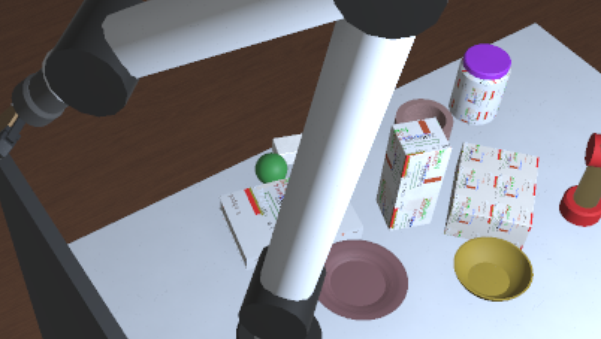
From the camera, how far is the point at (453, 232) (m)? 1.56
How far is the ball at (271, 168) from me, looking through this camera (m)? 1.58
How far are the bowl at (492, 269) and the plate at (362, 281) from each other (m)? 0.21
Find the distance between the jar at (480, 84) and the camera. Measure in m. 1.66
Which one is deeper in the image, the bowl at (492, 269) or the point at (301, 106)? point at (301, 106)
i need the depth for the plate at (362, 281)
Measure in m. 1.49
